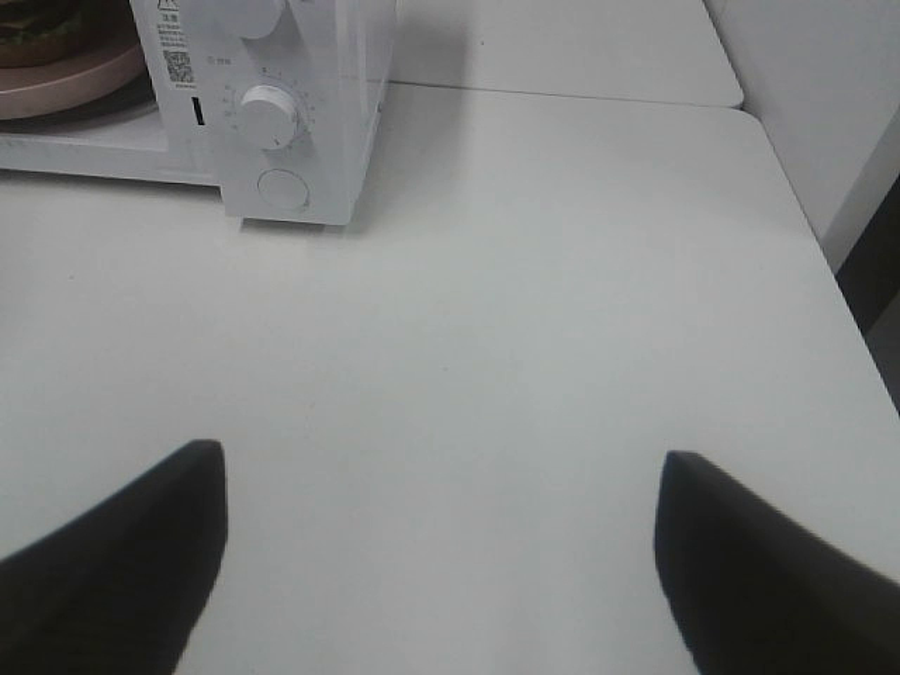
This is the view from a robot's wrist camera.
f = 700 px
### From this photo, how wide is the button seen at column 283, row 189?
Approx. 1.4 inches

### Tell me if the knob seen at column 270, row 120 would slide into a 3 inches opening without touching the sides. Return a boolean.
True

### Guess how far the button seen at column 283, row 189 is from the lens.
Approx. 19.5 inches

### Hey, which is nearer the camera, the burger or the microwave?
The microwave

